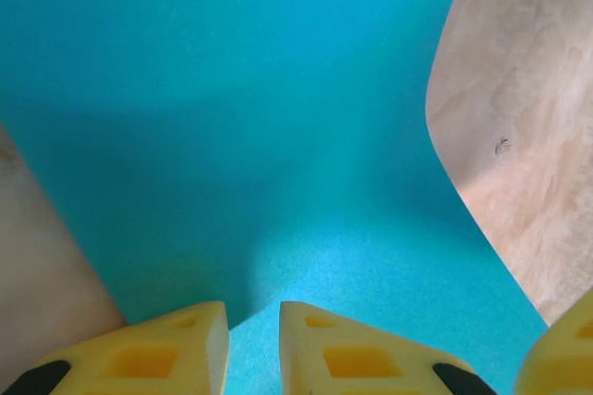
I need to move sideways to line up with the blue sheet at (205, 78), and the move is 8mm left.
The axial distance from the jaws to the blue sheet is 6mm.
